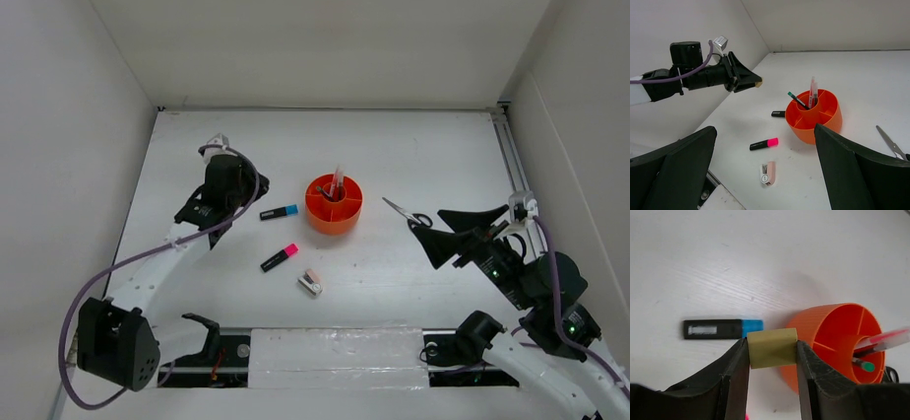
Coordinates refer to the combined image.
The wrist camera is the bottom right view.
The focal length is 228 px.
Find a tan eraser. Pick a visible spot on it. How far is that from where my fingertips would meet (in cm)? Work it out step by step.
Where the fingertips would meet: at (774, 344), depth ≈ 14.9 cm
Tan eraser: at (771, 346), depth ≈ 14.1 cm
Ahead = object depth - fingertip depth = 14.1 - 14.9 = -0.8 cm
Right of the fingertips ≈ -0.1 cm
Down from the fingertips ≈ 0.1 cm
Total distance = √(ahead² + right² + down²) = √((-0.8)² + (-0.1)² + 0.1²) = 0.8 cm
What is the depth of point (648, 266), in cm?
25.8
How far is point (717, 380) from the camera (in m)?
0.081
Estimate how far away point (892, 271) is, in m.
0.523
